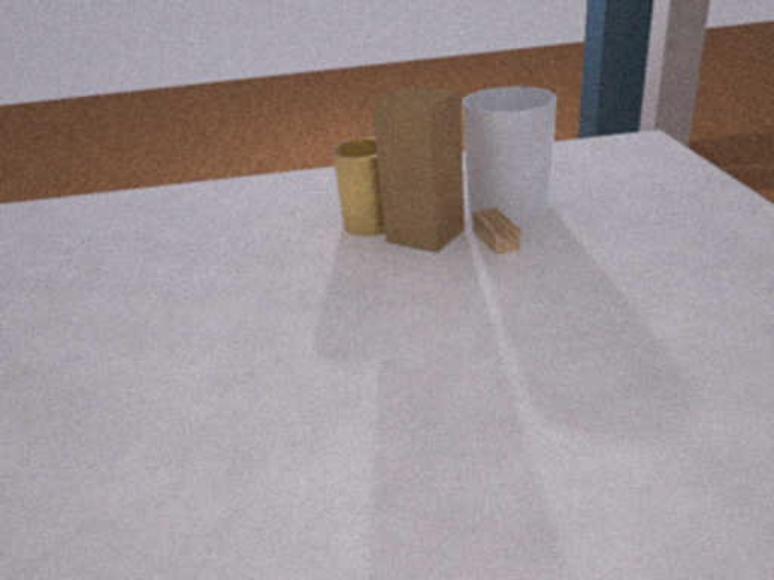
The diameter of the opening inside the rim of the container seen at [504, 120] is 11.2 centimeters.
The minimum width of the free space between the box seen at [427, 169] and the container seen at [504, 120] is 3.3 centimeters.
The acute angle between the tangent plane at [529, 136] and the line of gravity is 1 degree.
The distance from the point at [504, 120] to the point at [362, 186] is 18.9 centimeters.
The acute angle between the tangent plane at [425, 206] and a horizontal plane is 90 degrees.
